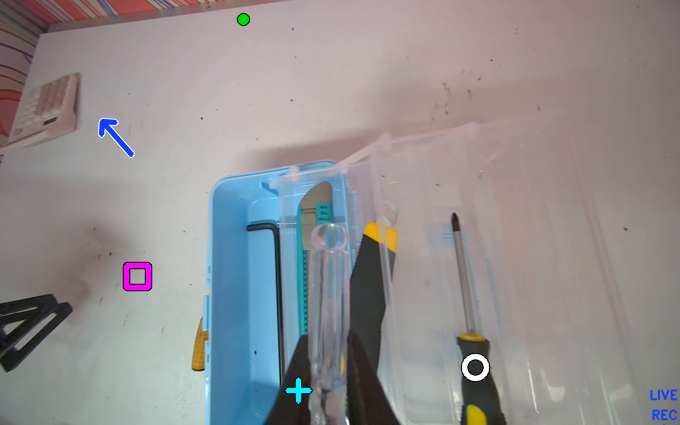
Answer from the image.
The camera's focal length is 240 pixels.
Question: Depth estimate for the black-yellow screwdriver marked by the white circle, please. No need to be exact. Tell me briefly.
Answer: Maybe 6 inches.

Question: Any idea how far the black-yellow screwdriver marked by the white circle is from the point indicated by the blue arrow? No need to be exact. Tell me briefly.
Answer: Approximately 24 inches.

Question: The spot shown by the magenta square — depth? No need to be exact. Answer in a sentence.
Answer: Its depth is about 14 inches.

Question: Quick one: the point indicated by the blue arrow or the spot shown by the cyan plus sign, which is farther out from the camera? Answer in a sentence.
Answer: I'd go with the point indicated by the blue arrow.

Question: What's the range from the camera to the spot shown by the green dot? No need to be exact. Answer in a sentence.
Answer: The camera is 16 inches from the spot shown by the green dot.

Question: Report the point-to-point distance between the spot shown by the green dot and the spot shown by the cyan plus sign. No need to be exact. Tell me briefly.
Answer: Estimated: 19 inches.

